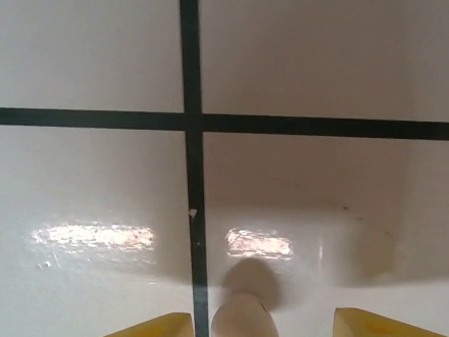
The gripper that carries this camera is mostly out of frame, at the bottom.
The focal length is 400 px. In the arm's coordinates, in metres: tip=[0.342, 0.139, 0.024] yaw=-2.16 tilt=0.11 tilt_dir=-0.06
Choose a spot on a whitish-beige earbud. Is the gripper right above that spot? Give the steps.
Whitish-beige earbud: at (245, 335)
Going straight down, the gripper lands at: (262, 324)
Error right in the picture ≈ -0.004 m
Error up in the picture ≈ -0.003 m
Picture right, in the arm's axes = (cos(yaw), sin(yaw)) = (cos(-2.16), sin(-2.16)) = (-0.556, -0.831)
Picture up, in the arm's axes = (-sin(yaw), cos(yaw)) = (0.831, -0.556)
Move = error right * picture right + error up * picture up = -0.004 * (-0.556, -0.831) + (-0.003) * (0.831, -0.556) = (0.000, 0.005) m
Target = tip + move = (0.342, 0.139) + (0.000, 0.005) = (0.342, 0.144) m
Length of the move = sqrt(0.000^2 + 0.005^2) = 0.005 m
Lined up (within 0.02 m)? 0.005 < 0.02, so yes
